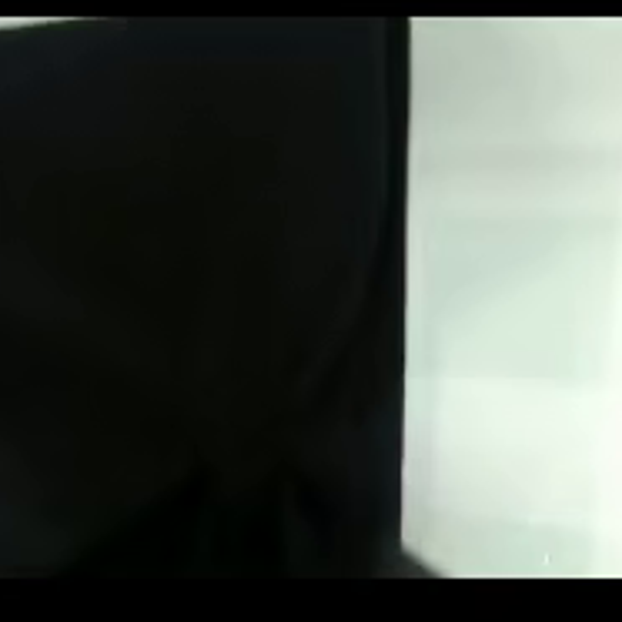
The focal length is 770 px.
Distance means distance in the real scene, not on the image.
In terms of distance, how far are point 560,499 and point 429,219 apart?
0.264 feet

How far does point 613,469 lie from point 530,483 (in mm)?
20

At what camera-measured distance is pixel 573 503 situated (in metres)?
0.202

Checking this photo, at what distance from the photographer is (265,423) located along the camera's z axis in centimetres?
21.4

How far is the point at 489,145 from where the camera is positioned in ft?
0.576

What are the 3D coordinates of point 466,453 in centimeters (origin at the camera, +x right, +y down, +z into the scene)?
(4.1, 3.8, 20.5)

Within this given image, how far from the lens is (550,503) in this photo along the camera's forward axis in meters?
0.204

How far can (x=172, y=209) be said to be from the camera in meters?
0.203

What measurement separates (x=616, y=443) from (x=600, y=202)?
6.0 centimetres

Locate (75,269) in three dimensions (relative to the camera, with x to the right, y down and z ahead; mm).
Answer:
(-67, -12, 215)

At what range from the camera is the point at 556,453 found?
0.649ft

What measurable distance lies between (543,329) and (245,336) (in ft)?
0.248

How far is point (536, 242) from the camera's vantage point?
0.180m

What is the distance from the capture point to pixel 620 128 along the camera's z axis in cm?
16.5

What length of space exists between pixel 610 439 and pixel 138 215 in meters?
0.132

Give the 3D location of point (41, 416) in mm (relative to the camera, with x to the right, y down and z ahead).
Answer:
(-83, 33, 230)

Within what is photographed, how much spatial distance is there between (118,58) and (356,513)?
13.7 centimetres

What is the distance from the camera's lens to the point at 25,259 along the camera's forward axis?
218mm
